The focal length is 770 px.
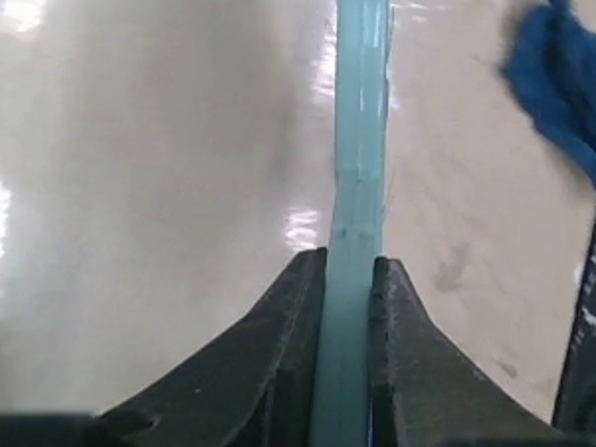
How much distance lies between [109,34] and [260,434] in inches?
10.03

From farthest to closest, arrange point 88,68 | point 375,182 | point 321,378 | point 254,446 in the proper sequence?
1. point 88,68
2. point 375,182
3. point 321,378
4. point 254,446

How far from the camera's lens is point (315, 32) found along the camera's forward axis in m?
0.320

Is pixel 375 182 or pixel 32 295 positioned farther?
pixel 32 295

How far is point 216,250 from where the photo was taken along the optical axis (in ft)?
1.085

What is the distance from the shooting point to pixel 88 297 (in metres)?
0.324

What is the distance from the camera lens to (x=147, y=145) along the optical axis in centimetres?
31.6

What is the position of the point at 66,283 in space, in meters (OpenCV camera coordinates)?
(-0.090, 0.023, 0.321)

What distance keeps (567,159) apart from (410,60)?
9.3cm

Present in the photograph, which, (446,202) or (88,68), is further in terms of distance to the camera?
(446,202)

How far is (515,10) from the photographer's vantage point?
33.6 centimetres

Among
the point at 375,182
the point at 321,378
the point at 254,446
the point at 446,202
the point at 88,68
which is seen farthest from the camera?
the point at 446,202

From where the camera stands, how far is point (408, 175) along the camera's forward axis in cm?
34.1

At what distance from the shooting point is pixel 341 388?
113mm

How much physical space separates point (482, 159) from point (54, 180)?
0.597ft

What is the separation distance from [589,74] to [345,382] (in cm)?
26.6

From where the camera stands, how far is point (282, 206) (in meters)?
0.332

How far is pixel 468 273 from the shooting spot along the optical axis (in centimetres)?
35.8

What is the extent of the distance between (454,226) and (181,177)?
0.124 m

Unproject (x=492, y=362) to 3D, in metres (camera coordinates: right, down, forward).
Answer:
(0.093, 0.067, 0.370)

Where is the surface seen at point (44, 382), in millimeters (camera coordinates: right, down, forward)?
(-99, 62, 327)

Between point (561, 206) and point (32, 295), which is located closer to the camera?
point (32, 295)

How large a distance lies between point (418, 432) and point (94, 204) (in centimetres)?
26.1
